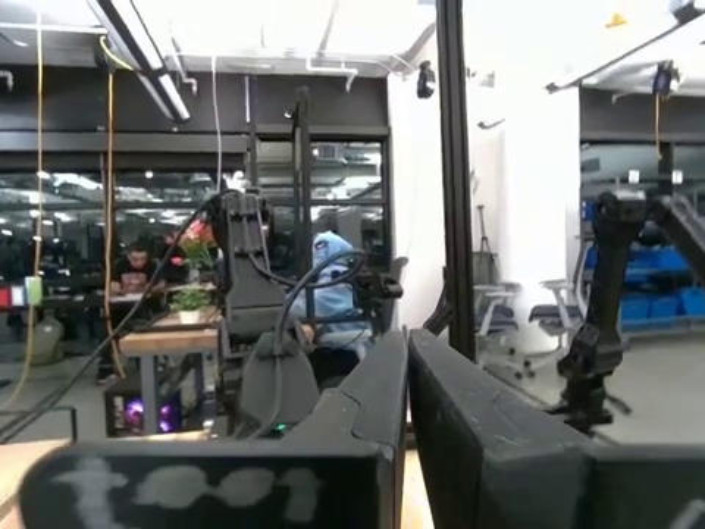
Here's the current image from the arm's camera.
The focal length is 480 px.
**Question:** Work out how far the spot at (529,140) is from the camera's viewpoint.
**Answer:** Estimated at 4.16 meters.

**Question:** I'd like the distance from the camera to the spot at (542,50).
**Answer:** The camera is 4.05 meters from the spot at (542,50).

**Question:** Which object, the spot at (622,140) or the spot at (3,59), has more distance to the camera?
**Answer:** The spot at (622,140) is further.

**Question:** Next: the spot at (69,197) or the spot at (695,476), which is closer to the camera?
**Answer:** Looks like the spot at (695,476).

